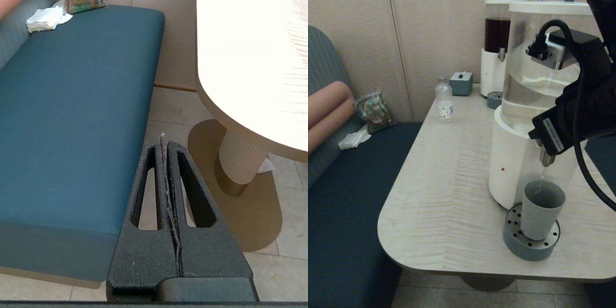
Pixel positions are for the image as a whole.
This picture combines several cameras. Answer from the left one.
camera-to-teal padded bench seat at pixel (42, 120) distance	764 mm
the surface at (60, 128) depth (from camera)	749 mm
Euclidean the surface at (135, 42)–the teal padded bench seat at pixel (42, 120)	541 mm
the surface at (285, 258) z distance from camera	1107 mm
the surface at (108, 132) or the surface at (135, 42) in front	The surface at (108, 132)
